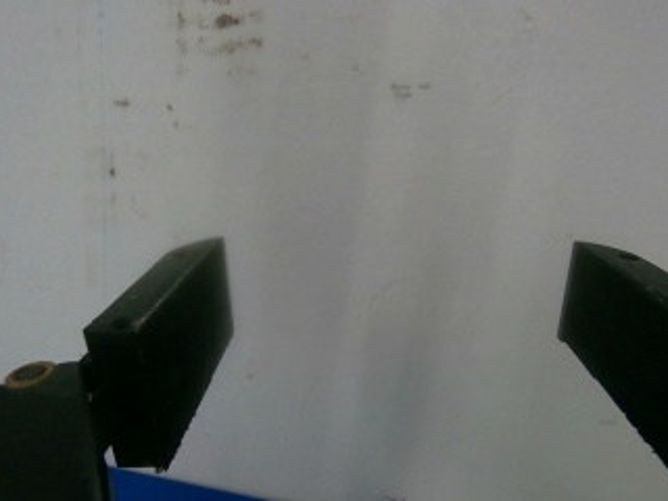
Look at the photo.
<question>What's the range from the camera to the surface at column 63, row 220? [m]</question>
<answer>Its depth is about 0.223m.</answer>
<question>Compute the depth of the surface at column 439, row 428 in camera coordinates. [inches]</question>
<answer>8.0in from the camera.</answer>
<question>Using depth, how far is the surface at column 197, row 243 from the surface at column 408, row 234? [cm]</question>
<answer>Around 9.7cm.</answer>
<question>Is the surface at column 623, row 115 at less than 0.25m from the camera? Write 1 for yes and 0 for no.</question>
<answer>1</answer>
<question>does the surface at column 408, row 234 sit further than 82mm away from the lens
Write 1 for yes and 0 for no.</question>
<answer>1</answer>
